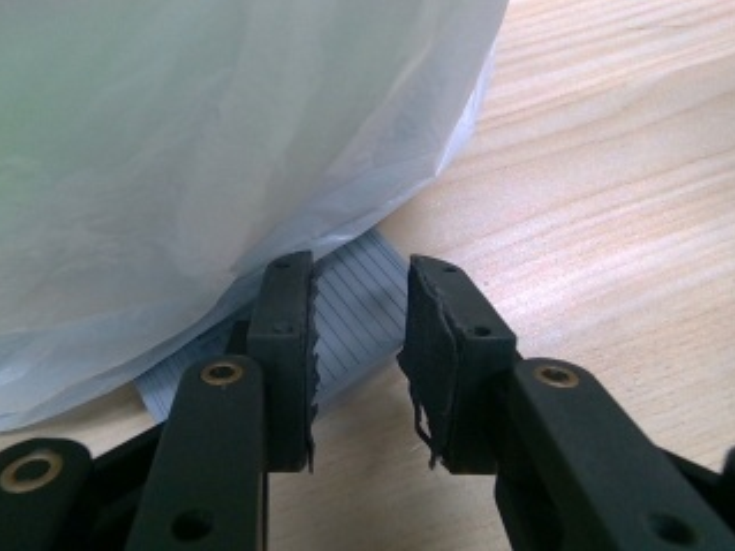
As far as I can tell, the point at (436, 399) is 3.2 inches from the camera.
The point at (519, 374) has a depth from the camera of 2.7 inches.
Seen from the camera, the point at (489, 402) lies at a depth of 3.0 inches.
From the lens, the ribbed grey pedal at (351, 303) is about 4.7 inches away.
Measured in 3D, the distance from the point at (489, 402) to the ribbed grey pedal at (351, 303) is 2.0 inches.
In this image, the depth of the point at (452, 180) is roughly 6.1 inches.
The scene depth at the point at (273, 399) is 2.8 inches.
Comparing how far the point at (531, 473) and the point at (369, 333) are from the camera, the farther is the point at (369, 333).
